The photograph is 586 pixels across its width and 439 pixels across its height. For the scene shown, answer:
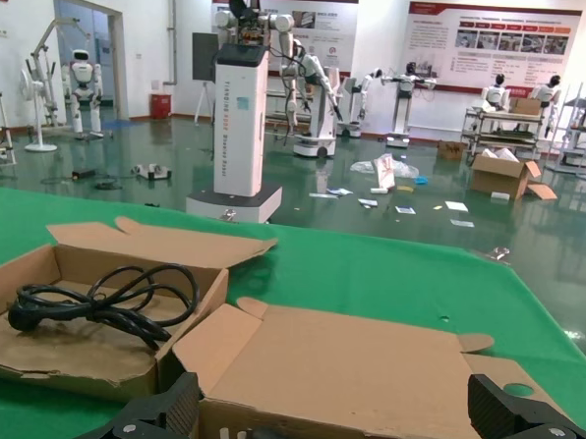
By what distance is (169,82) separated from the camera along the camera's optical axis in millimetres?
7325

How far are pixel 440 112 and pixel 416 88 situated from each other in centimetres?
60.6

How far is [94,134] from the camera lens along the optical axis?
5.558 metres

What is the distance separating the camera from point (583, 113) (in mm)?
5594

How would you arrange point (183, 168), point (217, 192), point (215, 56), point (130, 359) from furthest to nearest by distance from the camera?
point (183, 168)
point (217, 192)
point (215, 56)
point (130, 359)

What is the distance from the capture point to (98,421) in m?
0.325

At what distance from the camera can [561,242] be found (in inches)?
125.84

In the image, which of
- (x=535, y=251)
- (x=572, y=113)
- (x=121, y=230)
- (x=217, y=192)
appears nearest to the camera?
(x=121, y=230)

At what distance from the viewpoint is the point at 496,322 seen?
20.17 inches

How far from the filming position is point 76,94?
5.269 meters

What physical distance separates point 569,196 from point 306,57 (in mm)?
3813

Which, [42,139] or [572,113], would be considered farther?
[572,113]

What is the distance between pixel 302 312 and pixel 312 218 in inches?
108.39

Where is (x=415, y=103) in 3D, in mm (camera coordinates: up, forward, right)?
(2079, 6840, 2193)

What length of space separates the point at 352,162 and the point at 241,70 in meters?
3.400

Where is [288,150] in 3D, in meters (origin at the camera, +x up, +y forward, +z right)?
(1.056, 5.940, -0.065)

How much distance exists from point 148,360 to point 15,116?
19.108 feet

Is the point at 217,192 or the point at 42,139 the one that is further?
the point at 42,139

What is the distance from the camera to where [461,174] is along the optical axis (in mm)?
5411

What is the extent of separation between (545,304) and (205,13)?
6.958 meters

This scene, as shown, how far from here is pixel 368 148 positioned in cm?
673.0

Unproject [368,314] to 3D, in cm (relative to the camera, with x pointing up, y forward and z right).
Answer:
(-12.7, 50.9, 10.0)

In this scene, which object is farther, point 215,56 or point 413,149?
point 413,149
